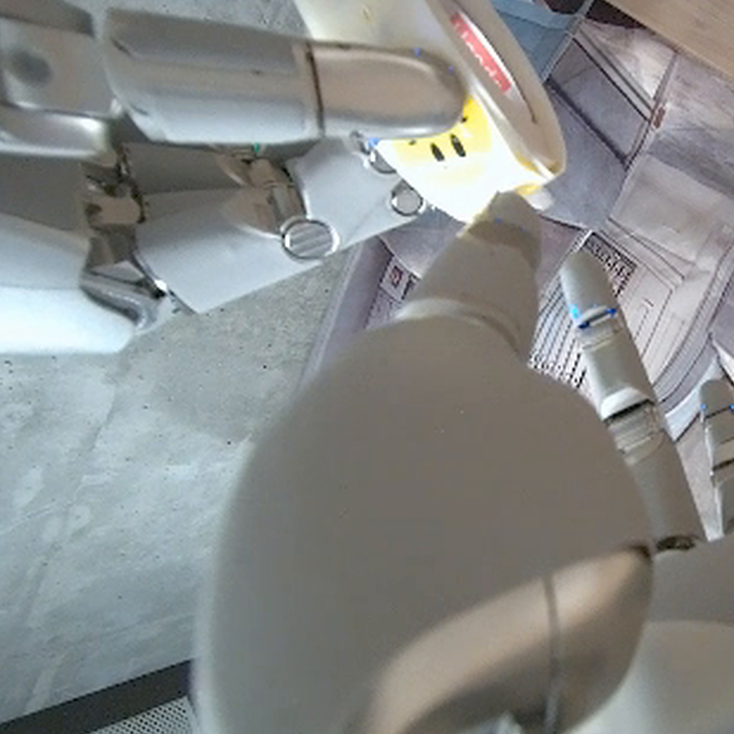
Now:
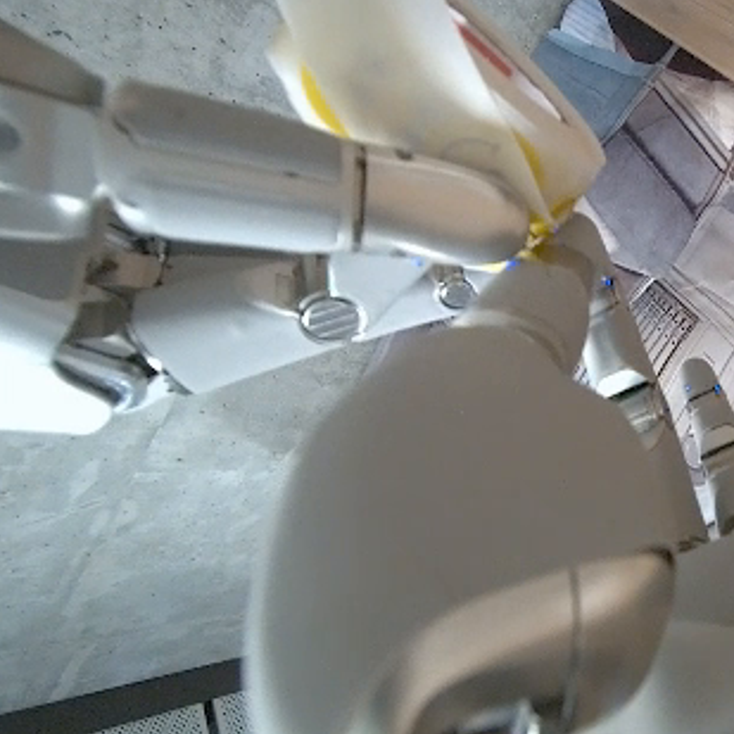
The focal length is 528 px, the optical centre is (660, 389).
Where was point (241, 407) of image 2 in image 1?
[186, 399]
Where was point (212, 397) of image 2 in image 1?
[158, 388]
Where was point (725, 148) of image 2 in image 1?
[648, 96]
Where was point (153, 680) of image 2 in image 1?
[131, 681]
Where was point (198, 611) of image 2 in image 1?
[169, 609]
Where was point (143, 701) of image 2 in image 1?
[125, 703]
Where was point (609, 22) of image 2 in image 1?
out of view
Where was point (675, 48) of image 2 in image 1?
out of view
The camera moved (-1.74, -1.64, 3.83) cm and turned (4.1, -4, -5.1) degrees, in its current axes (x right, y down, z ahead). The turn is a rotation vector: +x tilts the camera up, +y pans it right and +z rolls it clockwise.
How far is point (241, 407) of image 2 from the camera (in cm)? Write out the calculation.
Match in image 1: (186, 399)
Lens distortion: small
With the camera's turn undone = (186, 399) rotated by (-4.1, 4, 5.1) degrees = (248, 397)
Disparity in y = 397 − 407 = -10 px
Pixels from centre = 397 − 389 = 8 px
Depth = (focal length × move down − pixels from centre × move ahead) / disparity = (528 × (-1.64) − 8 × 3.83) / (-10) = (-865.92 − 30.64) / (-10) = -896.56 / (-10) = 89.7 cm
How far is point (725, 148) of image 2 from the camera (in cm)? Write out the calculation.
Match in image 1: (648, 96)
Lens distortion: small, but non-square pixels can throw off triangulation
Depth ≈ 58.7 cm
